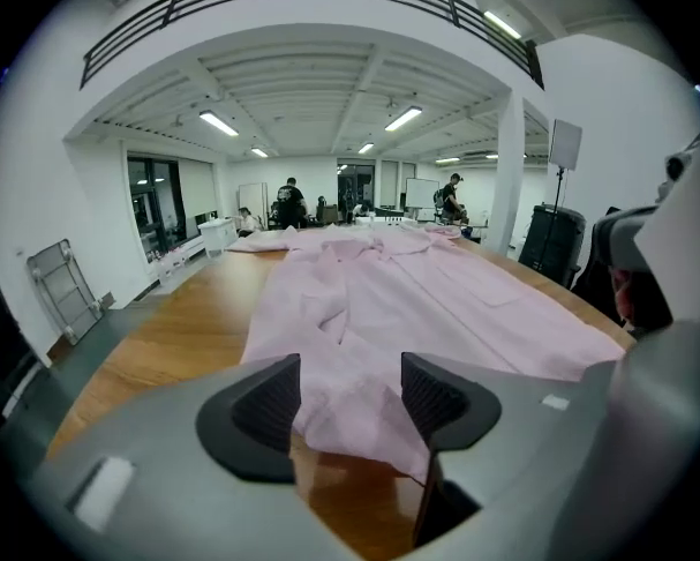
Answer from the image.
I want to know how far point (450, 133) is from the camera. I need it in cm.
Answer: 314cm
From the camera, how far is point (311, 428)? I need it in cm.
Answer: 11cm
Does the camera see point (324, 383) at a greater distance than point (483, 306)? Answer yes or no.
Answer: no
